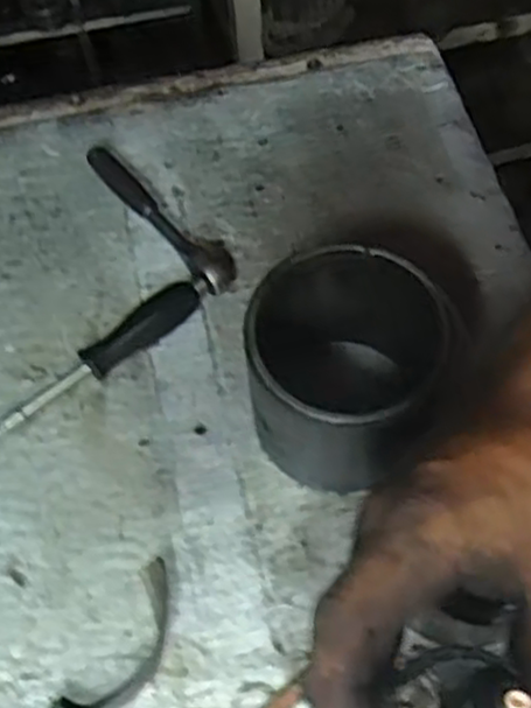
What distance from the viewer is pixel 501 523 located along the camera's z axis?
0.923 ft

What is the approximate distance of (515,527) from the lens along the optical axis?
282mm

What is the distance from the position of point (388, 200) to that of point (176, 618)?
1.066 feet

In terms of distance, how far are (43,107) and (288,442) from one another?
13.61 inches

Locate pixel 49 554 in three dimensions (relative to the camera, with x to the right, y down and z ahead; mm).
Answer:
(-124, 115, 510)

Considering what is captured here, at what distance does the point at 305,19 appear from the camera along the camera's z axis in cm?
114.6

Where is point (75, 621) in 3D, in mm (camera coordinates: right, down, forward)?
(-105, 149, 494)

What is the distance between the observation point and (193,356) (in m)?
0.568

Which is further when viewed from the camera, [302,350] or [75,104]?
[75,104]

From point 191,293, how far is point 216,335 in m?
0.032

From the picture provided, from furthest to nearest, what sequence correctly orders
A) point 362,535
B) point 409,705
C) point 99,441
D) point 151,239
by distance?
1. point 151,239
2. point 99,441
3. point 362,535
4. point 409,705

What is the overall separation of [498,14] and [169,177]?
977 millimetres

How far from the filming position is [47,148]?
0.638 m

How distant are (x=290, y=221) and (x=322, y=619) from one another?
1.257ft

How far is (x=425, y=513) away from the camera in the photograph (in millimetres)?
280

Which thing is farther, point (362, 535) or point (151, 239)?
point (151, 239)

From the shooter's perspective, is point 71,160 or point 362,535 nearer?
point 362,535

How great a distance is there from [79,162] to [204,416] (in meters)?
0.217

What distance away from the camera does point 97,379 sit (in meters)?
0.552

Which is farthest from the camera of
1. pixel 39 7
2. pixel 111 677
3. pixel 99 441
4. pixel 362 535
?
pixel 39 7

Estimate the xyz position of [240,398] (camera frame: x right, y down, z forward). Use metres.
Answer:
(-0.015, 0.028, 0.552)

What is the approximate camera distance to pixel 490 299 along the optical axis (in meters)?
0.583

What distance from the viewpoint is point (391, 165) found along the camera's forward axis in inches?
25.31
